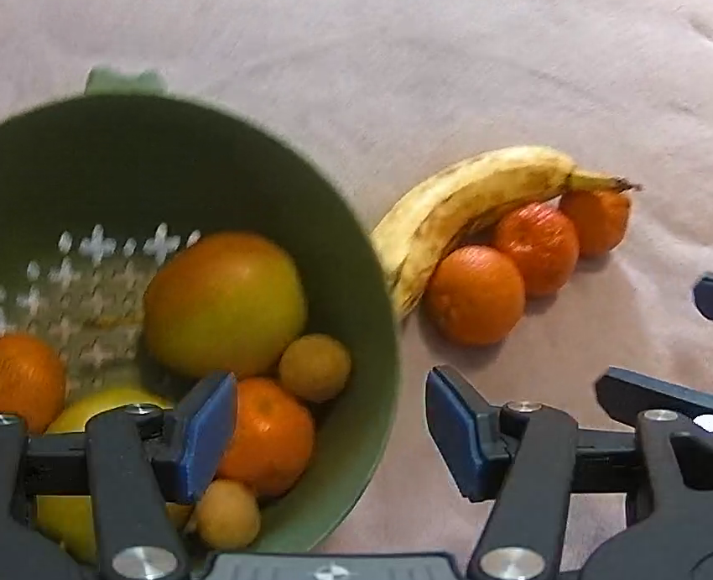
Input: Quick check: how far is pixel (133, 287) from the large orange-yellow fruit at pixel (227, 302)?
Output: 74 mm
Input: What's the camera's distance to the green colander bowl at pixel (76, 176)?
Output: 258 mm
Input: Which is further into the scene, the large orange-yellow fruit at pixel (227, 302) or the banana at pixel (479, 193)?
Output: The banana
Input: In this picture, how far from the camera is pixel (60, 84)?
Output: 332 mm
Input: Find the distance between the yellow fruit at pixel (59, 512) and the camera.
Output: 189 mm
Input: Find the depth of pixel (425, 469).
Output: 274 mm
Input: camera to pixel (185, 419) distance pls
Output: 118 mm
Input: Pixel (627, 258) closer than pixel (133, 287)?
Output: No
